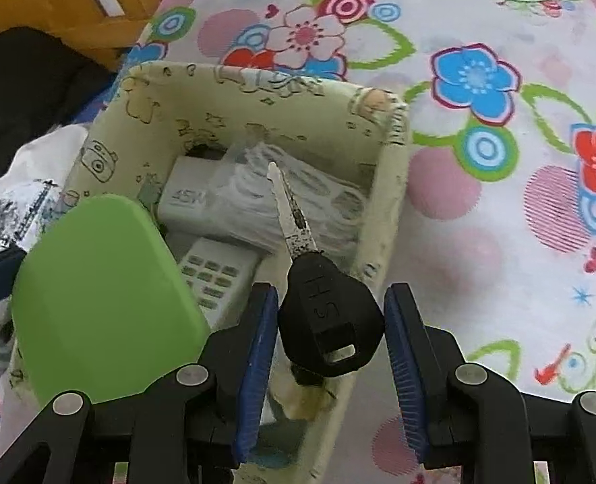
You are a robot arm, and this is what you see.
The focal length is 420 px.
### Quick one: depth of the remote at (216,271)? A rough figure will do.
Around 0.24 meters

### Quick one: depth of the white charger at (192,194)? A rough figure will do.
Around 0.25 meters

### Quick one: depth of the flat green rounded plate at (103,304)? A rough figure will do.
Around 0.12 meters

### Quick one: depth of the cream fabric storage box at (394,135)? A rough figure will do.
Around 0.17 meters

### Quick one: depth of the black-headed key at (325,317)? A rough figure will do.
Around 0.12 meters

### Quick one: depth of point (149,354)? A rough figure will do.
Around 0.11 meters

